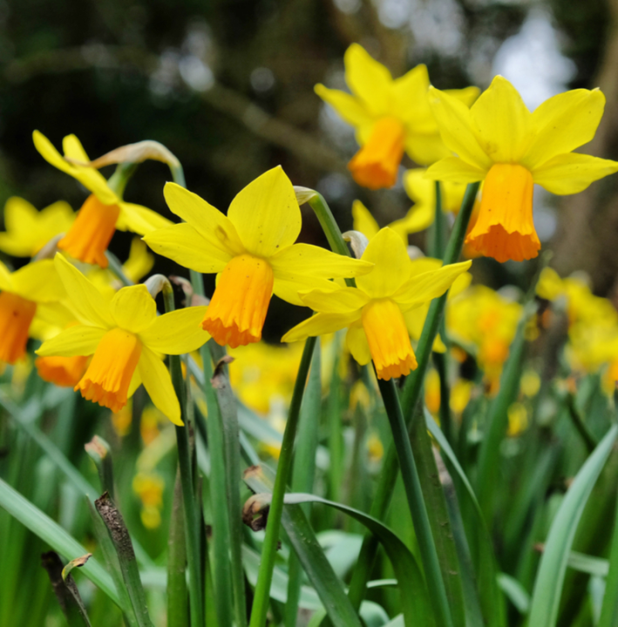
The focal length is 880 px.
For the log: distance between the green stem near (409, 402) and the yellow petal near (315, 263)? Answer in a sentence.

The actual distance between the green stem near (409, 402) and the yellow petal near (315, 263) is close to 2.2 inches.

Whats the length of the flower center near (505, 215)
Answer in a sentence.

In the real world, the longest dimension of the flower center near (505, 215) is about 1.1 inches.

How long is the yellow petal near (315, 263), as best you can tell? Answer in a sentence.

Along its longest axis, the yellow petal near (315, 263) measures 1.1 inches.

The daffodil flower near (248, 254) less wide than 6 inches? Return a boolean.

true

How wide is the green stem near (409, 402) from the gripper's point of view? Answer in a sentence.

A grasp on the green stem near (409, 402) requires a jaw opening of about 0.2 inches.

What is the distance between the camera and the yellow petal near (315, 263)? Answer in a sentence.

The camera's distance to the yellow petal near (315, 263) comes out to 9.7 inches.

